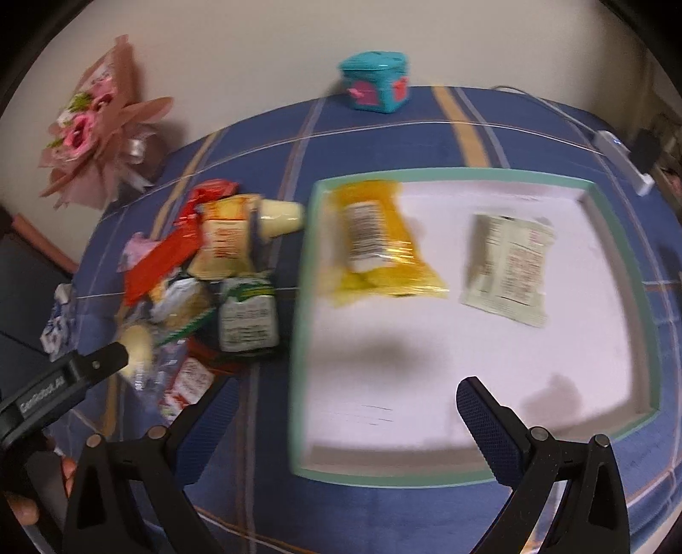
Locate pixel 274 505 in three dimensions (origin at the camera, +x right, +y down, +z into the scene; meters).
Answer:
(-0.052, 0.152, 0.145)

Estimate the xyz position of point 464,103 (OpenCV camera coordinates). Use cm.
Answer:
(17.8, -29.5, 28.1)

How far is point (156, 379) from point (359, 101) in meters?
0.424

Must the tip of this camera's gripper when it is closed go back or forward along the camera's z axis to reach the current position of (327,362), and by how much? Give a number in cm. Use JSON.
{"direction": "forward", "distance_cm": 5.2}

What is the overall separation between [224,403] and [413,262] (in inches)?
5.18

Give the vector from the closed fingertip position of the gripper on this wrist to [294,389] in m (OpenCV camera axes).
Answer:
(-0.032, 0.018, 0.023)

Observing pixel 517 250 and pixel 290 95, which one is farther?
pixel 290 95

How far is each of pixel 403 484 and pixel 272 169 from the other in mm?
337

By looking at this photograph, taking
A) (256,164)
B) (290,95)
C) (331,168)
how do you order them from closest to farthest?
(331,168), (256,164), (290,95)

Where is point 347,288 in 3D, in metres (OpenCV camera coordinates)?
(0.001, -0.007, 0.170)

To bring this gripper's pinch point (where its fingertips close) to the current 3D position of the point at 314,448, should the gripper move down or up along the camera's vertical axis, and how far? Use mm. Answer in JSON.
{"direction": "down", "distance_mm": 64}

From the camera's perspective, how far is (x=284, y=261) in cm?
22.9

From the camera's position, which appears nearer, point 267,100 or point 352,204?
point 352,204

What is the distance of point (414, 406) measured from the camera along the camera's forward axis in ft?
0.516

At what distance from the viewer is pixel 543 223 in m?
0.184

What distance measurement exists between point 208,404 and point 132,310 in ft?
0.950

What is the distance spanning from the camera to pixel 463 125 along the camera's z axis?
25.3 centimetres

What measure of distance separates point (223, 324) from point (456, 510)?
8.36 inches

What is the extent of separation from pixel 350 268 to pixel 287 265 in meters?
0.083

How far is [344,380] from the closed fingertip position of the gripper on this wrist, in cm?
4.9

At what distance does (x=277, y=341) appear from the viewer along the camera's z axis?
7.04 inches

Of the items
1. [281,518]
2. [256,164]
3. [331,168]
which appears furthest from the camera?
[256,164]

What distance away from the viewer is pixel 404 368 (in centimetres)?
16.8

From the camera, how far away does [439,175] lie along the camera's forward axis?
0.202m

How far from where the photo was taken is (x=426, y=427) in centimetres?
15.0

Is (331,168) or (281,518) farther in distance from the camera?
(331,168)

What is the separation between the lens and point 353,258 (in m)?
0.161
